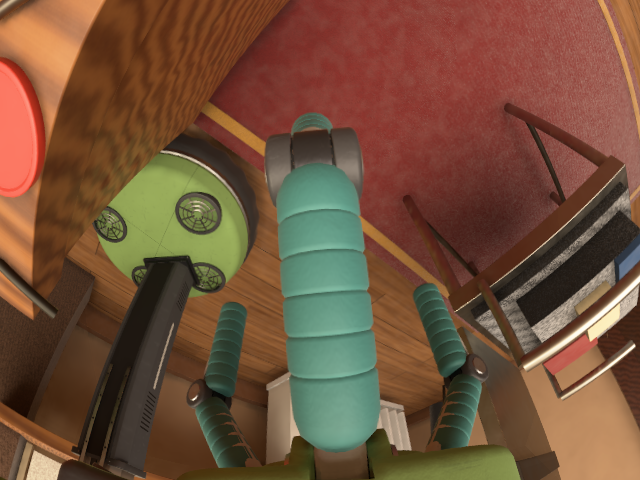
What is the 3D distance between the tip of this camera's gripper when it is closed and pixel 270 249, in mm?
1071

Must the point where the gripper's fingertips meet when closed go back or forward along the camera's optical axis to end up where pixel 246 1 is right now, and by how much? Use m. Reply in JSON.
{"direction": "forward", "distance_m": 0.214}

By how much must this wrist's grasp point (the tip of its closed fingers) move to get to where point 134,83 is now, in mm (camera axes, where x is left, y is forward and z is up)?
(184, 100, 162)

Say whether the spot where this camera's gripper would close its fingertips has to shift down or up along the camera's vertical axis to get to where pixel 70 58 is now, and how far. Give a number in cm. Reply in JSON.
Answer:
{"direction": "up", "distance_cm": 10.9}

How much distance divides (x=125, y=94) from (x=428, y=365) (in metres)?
2.123

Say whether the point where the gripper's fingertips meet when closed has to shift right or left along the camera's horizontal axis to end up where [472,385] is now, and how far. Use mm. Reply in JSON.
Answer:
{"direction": "right", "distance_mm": 57}

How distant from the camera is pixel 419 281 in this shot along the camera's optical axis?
1304 millimetres

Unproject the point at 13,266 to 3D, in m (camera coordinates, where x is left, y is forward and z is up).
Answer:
(0.305, 0.191, -0.026)

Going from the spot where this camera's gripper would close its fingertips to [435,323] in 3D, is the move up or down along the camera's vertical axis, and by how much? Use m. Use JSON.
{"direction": "down", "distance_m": 0.029}

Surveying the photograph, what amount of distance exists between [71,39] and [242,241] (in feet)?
2.657

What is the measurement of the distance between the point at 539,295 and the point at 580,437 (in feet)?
6.484

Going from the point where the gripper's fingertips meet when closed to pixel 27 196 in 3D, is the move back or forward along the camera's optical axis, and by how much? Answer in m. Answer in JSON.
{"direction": "forward", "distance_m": 0.019}

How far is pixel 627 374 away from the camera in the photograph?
1126mm

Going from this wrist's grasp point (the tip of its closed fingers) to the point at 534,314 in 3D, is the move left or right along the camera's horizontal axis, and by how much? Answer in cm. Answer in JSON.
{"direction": "right", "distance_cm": 46.2}

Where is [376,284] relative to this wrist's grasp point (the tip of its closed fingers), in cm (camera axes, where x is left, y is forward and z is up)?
(-25.0, 120.2, -19.1)

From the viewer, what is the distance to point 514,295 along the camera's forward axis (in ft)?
1.880

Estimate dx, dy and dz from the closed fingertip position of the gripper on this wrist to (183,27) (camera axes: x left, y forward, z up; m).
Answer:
(0.143, 0.105, 0.227)

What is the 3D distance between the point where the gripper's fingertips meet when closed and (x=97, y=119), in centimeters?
21.9

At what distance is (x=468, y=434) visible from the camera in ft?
0.259

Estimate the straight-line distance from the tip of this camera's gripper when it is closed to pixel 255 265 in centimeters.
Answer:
113.6
